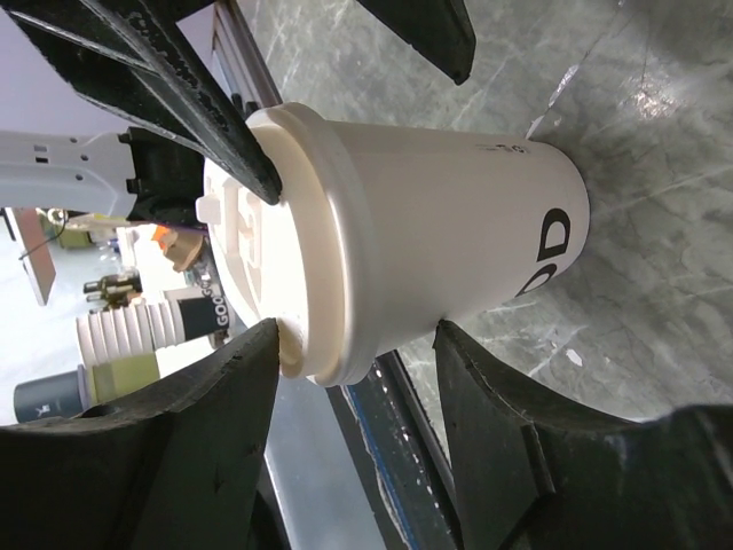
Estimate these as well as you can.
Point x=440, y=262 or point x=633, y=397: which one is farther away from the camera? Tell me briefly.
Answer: Of the pair point x=440, y=262 and point x=633, y=397, the one farther out is point x=633, y=397.
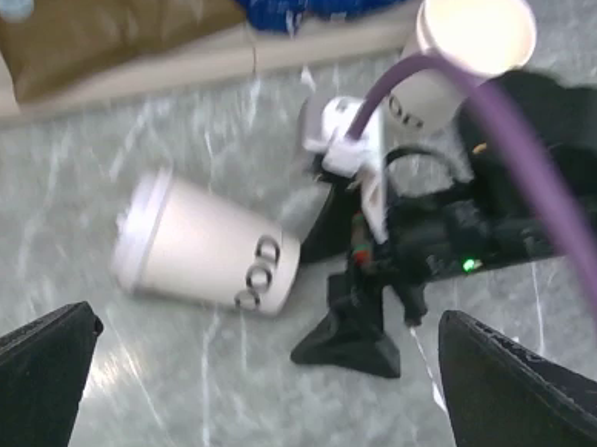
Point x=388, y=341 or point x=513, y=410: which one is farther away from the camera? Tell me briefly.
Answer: Of the pair point x=388, y=341 and point x=513, y=410, the one farther out is point x=388, y=341.
